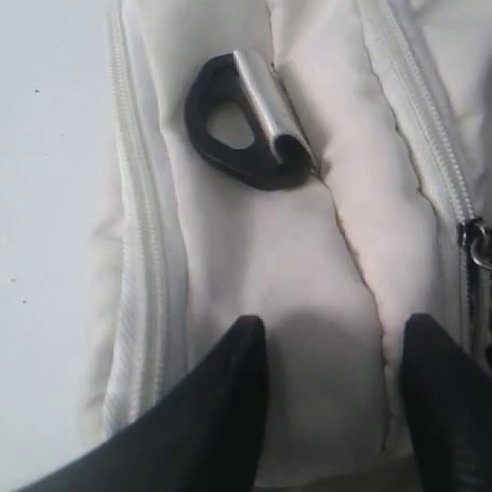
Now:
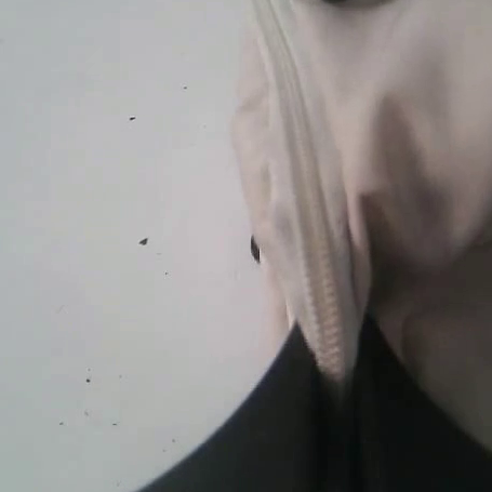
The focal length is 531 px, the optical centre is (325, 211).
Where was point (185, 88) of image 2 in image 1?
[42, 95]
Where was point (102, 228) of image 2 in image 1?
out of view
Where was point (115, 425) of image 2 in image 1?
out of view
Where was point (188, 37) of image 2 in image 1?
[43, 40]
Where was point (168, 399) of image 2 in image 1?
[41, 449]
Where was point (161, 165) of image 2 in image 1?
[17, 183]
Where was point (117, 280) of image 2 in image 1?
out of view
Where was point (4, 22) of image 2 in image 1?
out of view
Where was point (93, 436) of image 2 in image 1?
out of view
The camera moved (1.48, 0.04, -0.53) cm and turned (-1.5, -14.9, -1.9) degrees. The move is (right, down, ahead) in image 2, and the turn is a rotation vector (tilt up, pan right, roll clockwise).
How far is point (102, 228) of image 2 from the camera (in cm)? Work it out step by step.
Match in image 1: out of view, so can't triangulate
Depth by eye ≈ 30.1 cm
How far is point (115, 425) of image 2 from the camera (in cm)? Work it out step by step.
Match in image 1: out of view, so can't triangulate
Depth by eye ≈ 24.5 cm
